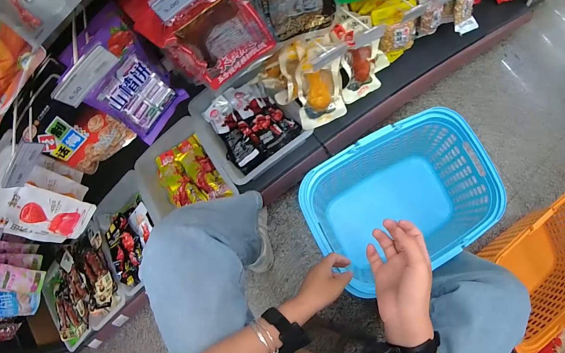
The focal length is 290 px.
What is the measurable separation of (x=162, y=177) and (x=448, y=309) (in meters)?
0.789

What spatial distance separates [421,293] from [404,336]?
54mm

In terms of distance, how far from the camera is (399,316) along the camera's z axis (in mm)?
267

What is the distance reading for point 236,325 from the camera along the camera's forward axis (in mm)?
382

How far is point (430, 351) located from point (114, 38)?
1.844ft

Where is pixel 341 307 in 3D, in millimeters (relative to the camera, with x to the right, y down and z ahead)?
(165, 376, 756)

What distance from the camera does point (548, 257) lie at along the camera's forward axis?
61.0cm

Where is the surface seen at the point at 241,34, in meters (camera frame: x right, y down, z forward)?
(-0.070, -0.225, 0.413)

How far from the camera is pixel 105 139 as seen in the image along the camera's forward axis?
17.85 inches

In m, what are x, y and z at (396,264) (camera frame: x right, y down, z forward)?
(0.141, 0.108, 0.323)

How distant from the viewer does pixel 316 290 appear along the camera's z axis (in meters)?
0.404

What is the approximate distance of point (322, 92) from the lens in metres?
0.621

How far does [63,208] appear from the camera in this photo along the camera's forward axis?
425 millimetres

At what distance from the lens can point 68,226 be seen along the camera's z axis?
45.2cm

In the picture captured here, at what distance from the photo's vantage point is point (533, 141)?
749 mm

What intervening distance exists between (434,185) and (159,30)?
2.586 feet
